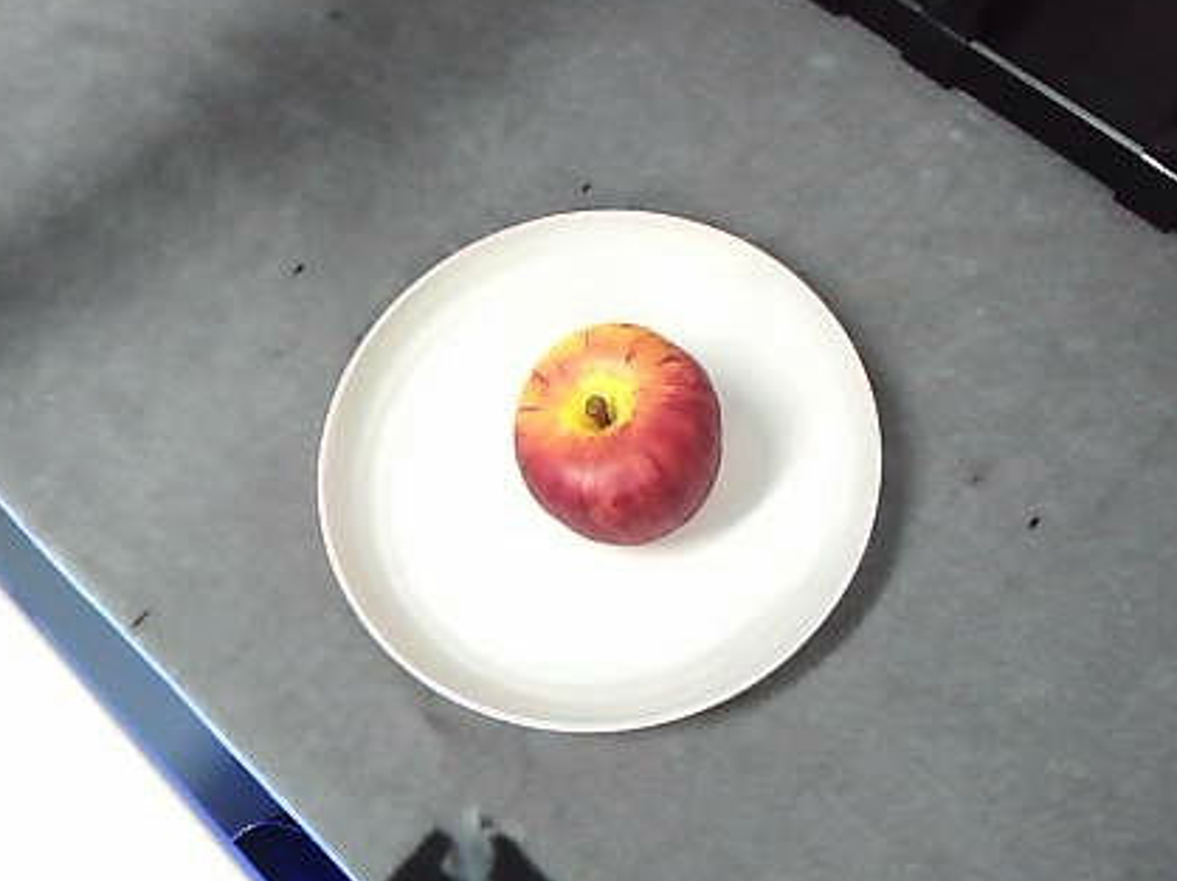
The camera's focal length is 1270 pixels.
<question>I'm trying to figure out which is smaller in real life, the plate at (550,629) or the apple. Which is it?</question>
<answer>apple</answer>
<question>Vertical direction only, in the image: which way is the apple from the plate at (550,629), up or down?</question>
<answer>up</answer>
